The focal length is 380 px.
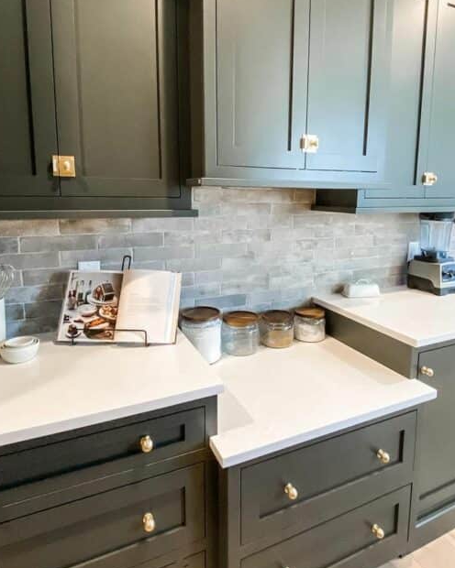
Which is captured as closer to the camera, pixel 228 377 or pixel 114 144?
pixel 114 144

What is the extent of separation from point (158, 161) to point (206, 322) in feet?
2.17

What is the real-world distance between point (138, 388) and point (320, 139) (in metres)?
1.01

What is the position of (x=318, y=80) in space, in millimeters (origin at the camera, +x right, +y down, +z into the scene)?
(321, -720, 1242)

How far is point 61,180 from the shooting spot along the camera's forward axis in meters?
1.15

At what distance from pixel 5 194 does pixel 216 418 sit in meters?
0.90

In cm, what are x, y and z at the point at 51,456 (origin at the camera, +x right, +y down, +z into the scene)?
(-43, 42, 102)

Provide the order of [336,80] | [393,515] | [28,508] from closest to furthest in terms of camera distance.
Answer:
[28,508]
[336,80]
[393,515]

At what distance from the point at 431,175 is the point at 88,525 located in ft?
6.26

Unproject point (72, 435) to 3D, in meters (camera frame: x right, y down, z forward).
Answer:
(-0.38, 0.37, 1.03)

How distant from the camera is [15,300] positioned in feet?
4.72

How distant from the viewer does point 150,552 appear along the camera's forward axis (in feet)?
3.96

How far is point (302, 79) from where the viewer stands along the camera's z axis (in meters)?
1.22

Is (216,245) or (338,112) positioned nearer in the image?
(338,112)

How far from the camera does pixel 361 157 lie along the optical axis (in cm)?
139

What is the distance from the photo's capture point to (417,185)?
1.74 meters

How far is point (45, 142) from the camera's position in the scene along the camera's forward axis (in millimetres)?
1106

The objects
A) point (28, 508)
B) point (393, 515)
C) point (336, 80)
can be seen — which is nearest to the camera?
point (28, 508)

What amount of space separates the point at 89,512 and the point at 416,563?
56.7 inches

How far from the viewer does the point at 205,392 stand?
1.12m

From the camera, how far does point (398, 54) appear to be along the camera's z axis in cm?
152

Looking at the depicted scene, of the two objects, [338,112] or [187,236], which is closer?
[338,112]

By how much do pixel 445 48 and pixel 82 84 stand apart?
5.37 feet
